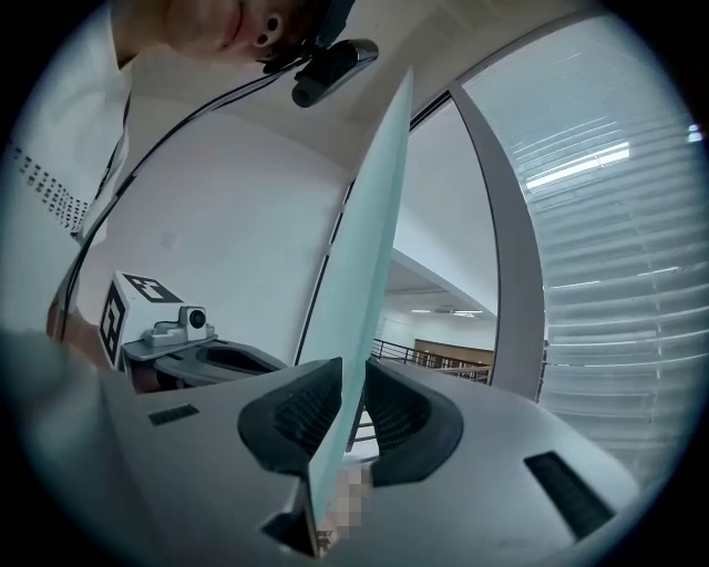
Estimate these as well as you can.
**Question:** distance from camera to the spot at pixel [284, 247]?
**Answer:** 1062 mm.

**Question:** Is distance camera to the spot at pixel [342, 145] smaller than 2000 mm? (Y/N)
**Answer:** Y.

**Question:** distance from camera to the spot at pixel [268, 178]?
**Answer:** 1011 mm.

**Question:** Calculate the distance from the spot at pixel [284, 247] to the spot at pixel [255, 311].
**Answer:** 458 mm.

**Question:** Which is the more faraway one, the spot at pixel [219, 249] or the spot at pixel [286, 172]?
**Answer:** The spot at pixel [286, 172].

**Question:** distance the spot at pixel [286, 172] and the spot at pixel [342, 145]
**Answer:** 549 mm.

